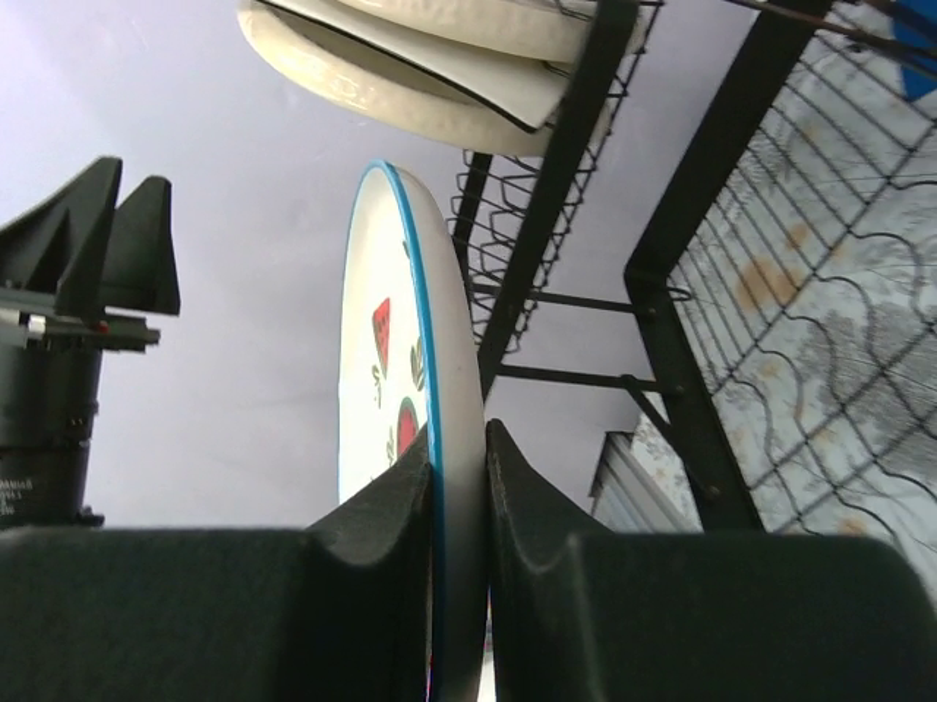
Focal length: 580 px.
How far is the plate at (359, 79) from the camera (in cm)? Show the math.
Actual span ≈ 14.8 cm
Opposite edges: (241, 25), (533, 156)
Apparent span = √((533 − 241)² + (156 − 25)²) = 320 px
Distance from the camera = focal length × actual span ÷ apparent span = 580 × 14.8 ÷ 320 = 26.8 cm
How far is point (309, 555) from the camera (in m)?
0.038
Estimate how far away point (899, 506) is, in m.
0.335
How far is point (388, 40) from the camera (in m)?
0.227
